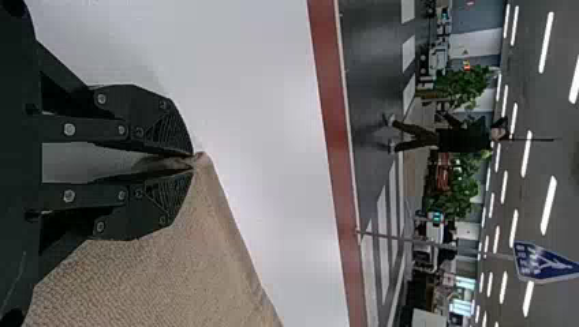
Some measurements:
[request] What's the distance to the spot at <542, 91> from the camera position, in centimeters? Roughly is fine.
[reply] 636 cm
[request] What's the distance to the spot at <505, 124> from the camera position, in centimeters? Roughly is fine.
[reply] 555 cm
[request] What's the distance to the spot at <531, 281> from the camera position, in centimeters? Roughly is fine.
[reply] 247 cm
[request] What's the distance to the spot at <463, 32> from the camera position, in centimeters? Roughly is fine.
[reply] 1148 cm
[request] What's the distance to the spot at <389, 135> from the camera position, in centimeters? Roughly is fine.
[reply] 525 cm
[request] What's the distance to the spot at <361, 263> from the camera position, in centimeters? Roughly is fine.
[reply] 391 cm
